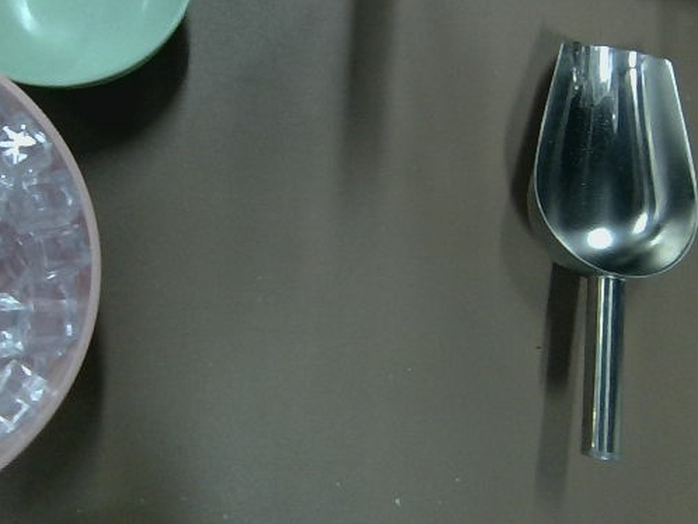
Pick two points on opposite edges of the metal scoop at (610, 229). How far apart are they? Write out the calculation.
Physical size ≈ 23.1 cm
Edges: (583, 446), (634, 50)
Apparent size = sqrt((634 - 583)^2 + (446 - 50)^2) = 399 px
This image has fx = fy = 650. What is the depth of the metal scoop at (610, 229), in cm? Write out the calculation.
Depth = focal length * physical size / apparent size = 650 * 23.1 / 399 = 37.6 cm
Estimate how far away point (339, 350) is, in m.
0.370
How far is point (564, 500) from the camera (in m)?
0.385
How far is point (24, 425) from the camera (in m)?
0.271
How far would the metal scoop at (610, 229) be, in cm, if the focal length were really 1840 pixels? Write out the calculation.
Depth = focal length * physical size / apparent size = 1840 * 23.1 / 399 = 106.5 cm
